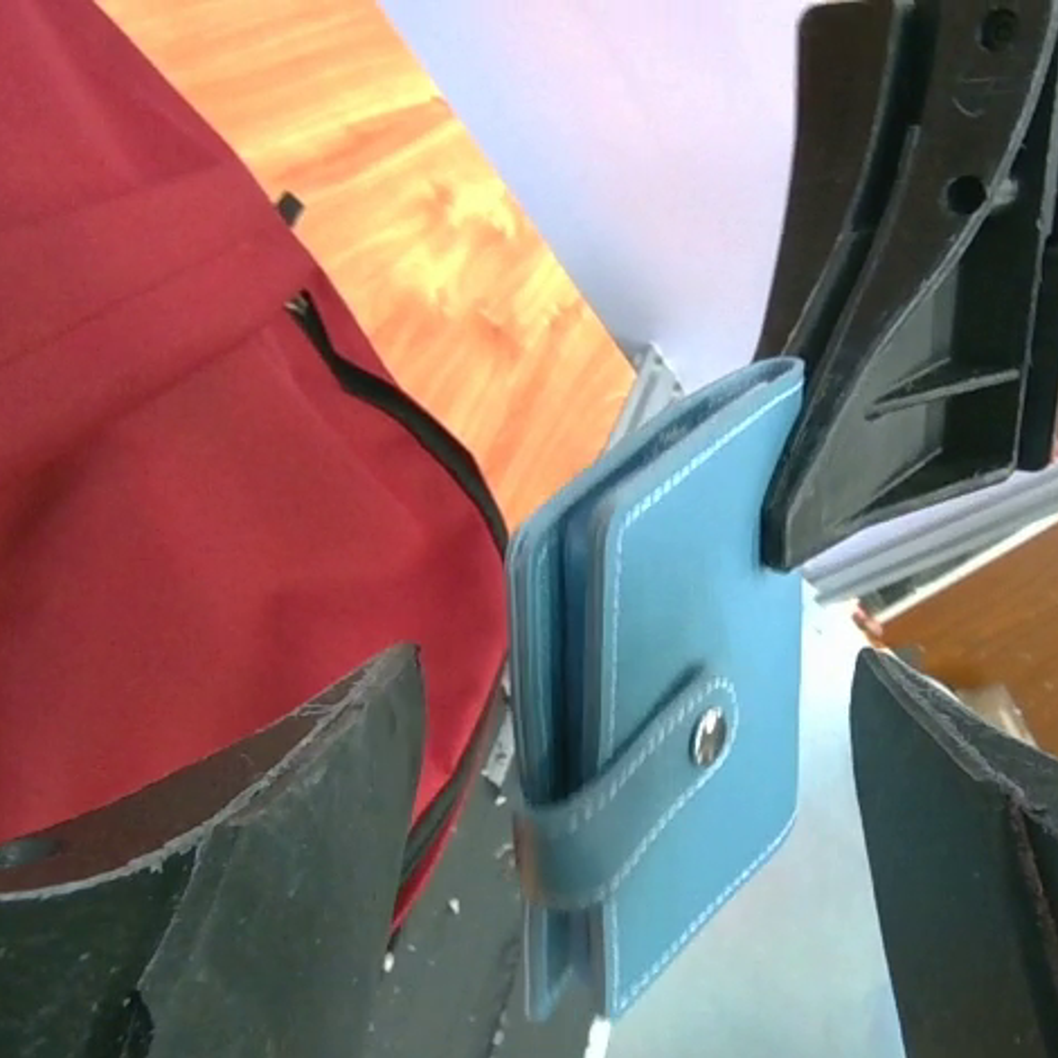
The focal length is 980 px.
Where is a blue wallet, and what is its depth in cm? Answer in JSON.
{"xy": [665, 721], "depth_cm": 15.2}
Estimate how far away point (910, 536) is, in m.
0.923
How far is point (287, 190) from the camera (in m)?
0.517
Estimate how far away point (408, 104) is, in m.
0.668
